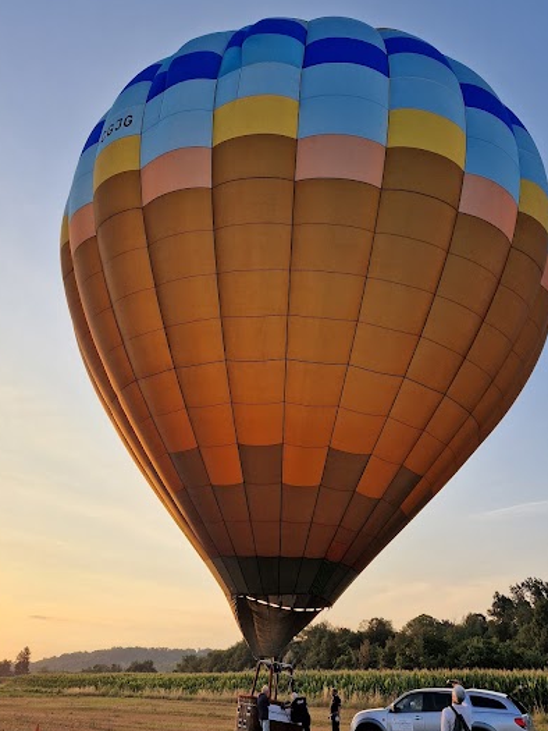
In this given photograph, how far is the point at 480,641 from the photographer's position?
5598 centimetres

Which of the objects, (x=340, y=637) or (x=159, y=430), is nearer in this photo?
(x=159, y=430)

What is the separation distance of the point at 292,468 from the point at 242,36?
29.2 ft

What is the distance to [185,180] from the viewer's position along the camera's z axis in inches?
568

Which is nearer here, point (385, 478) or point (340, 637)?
point (385, 478)

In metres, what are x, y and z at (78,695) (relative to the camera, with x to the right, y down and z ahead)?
(-9.58, 16.16, 38.53)

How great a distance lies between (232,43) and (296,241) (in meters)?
5.11

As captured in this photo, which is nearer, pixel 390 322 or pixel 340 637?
pixel 390 322

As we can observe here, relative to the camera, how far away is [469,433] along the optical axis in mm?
16159

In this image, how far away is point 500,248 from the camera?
590 inches

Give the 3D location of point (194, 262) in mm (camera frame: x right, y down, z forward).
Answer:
(-1446, -1860, 14271)

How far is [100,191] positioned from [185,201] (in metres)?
2.38

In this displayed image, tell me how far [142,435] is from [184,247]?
12.9ft

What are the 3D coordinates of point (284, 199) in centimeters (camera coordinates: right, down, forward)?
(18, -292, 1395)

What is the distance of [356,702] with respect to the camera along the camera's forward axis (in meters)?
30.0

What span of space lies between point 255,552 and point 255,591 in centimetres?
73

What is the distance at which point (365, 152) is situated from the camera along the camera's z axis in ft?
46.2

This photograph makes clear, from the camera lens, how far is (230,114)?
1453 centimetres

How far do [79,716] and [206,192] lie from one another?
665 inches

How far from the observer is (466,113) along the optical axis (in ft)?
51.0

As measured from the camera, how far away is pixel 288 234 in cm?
1393
